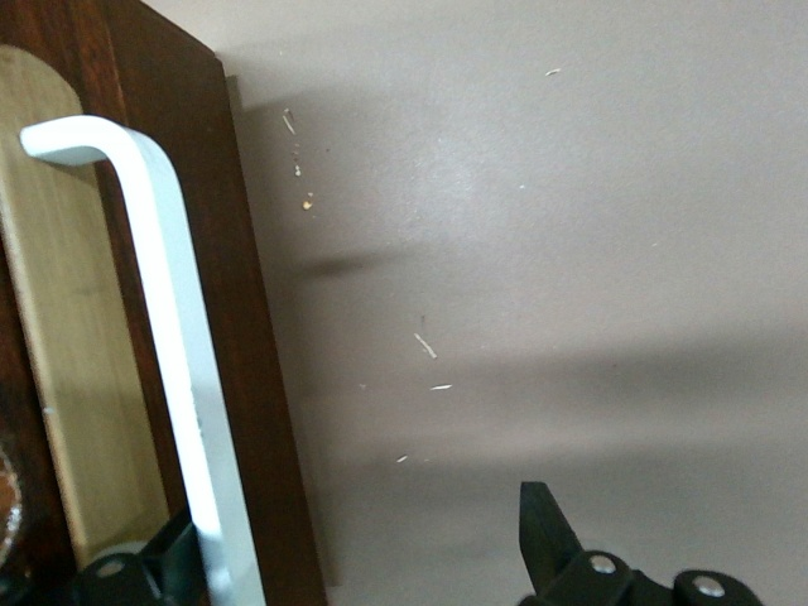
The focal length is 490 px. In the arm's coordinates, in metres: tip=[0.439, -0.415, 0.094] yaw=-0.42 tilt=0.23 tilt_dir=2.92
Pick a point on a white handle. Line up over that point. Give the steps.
White handle: pixel (77, 139)
Going straight down, the gripper lands at: (431, 398)
Error right in the picture ≈ -0.067 m
Error up in the picture ≈ 0.113 m
Picture right, in the arm's axes = (cos(yaw), sin(yaw)) = (cos(-0.42), sin(-0.42)) = (0.913, -0.408)
Picture up, in the arm's axes = (-sin(yaw), cos(yaw)) = (0.408, 0.913)
Move = error right * picture right + error up * picture up = -0.067 * (0.913, -0.408) + 0.113 * (0.408, 0.913) = (-0.015, 0.131) m
New position = tip + move = (0.439, -0.415) + (-0.015, 0.131) = (0.424, -0.284) m
Length of the move = sqrt((-0.015)^2 + 0.131^2) = 0.132 m
Lined up before moving (within 0.02 m)? 0.132 >= 0.02, so no
